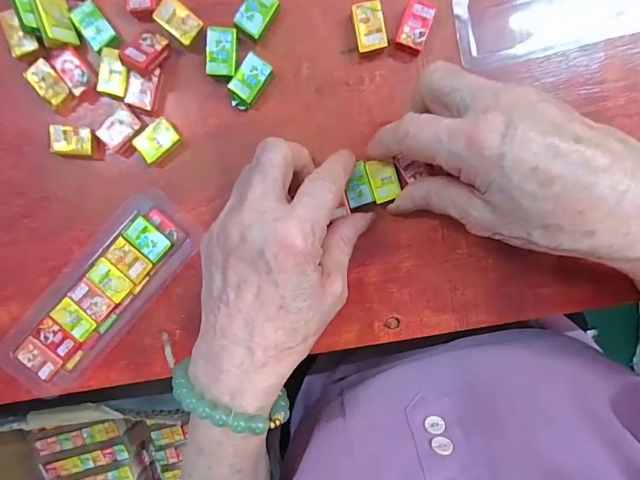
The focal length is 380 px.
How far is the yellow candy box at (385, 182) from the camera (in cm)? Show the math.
Opposite edges: (376, 160), (388, 202)
Actual size ~ 2.6 cm
Size in the image = sqrt((388 - 376)**2 + (202 - 160)**2) = 44 px
Depth = focal length * actual size / size in the image = 380 * 2.6 / 44 = 22.5 cm
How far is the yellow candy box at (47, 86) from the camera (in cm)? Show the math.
Opposite edges: (31, 64), (64, 103)
Actual size ~ 2.9 cm
Size in the image = sqrt((64 - 31)**2 + (103 - 64)**2) = 51 px
Depth = focal length * actual size / size in the image = 380 * 2.9 / 51 = 21.6 cm
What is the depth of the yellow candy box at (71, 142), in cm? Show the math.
Opposite edges: (49, 139), (93, 142)
Actual size ~ 2.7 cm
Size in the image = sqrt((93 - 49)**2 + (142 - 139)**2) = 44 px
Depth = focal length * actual size / size in the image = 380 * 2.7 / 44 = 23.3 cm
